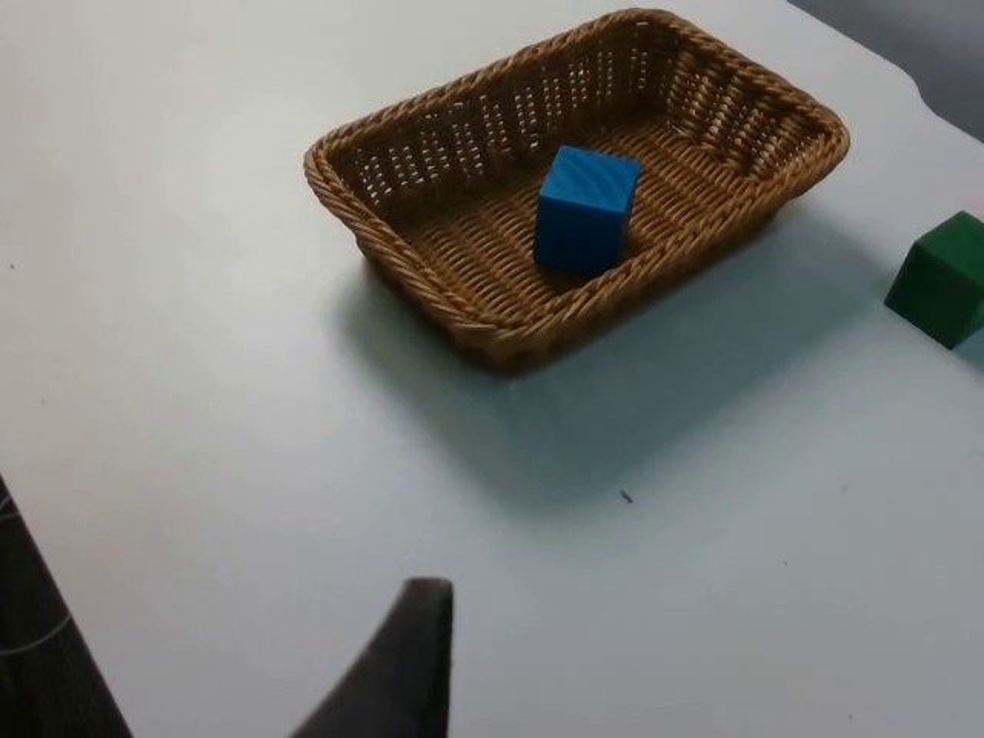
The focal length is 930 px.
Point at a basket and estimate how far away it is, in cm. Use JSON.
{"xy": [448, 300], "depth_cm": 47.0}
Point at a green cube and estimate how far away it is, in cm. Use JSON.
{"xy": [941, 277], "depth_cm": 53.8}
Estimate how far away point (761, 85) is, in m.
0.607
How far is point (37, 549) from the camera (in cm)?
44.0
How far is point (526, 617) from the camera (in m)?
0.431
